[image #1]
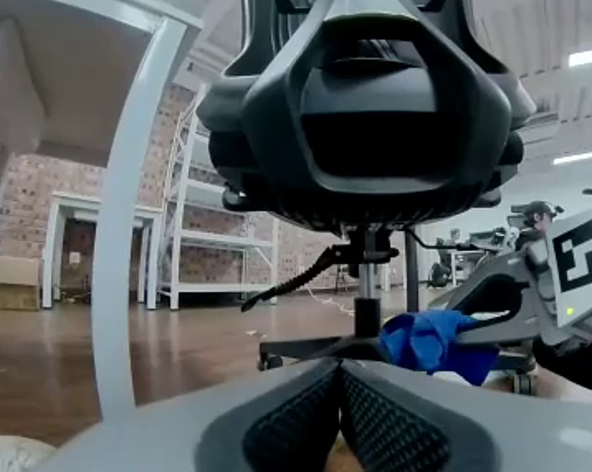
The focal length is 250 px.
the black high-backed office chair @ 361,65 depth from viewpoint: 20.8 cm
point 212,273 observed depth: 266.9 cm
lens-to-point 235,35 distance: 237.7 cm
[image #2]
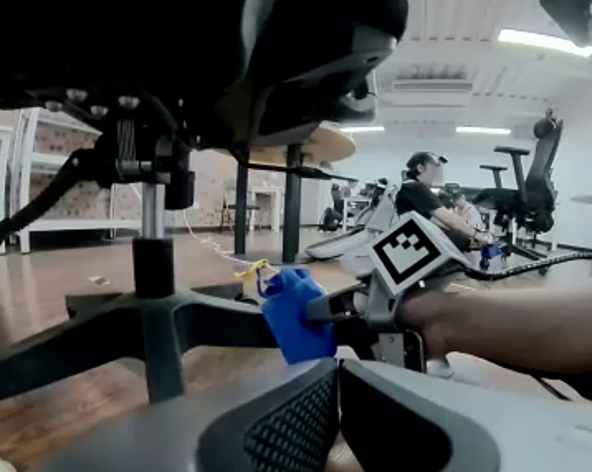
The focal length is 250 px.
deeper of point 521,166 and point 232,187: point 232,187
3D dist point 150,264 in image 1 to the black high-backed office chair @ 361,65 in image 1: 200.4 cm
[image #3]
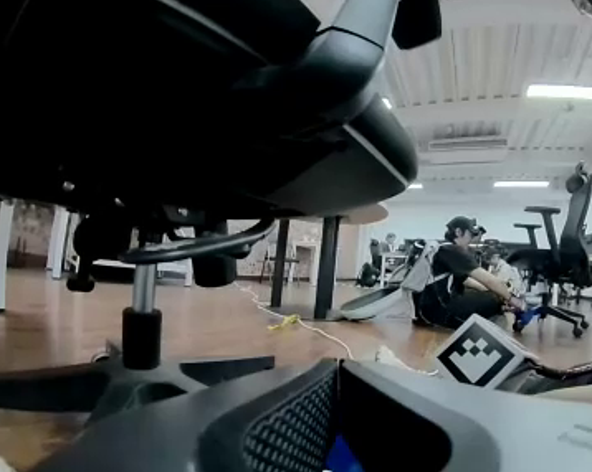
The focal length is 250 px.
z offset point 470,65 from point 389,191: 195.8 cm
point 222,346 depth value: 85.5 cm
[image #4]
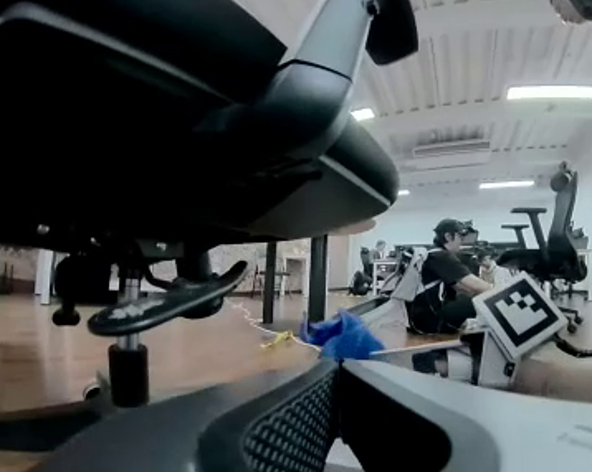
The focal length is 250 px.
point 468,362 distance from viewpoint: 16.8 cm
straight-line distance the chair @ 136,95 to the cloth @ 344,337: 25.2 cm
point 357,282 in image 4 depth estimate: 487.3 cm
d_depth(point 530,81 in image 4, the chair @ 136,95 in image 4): 200.4 cm
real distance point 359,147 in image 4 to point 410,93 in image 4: 372.4 cm
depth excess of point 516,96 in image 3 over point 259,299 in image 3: 38.7 cm
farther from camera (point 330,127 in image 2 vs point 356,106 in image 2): point 330,127 in image 2
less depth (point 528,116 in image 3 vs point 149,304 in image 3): point 149,304 in image 3
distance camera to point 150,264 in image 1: 179.6 cm
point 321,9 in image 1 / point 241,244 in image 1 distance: 240.4 cm
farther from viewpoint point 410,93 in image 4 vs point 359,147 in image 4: point 410,93 in image 4
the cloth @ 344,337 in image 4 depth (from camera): 23.3 cm
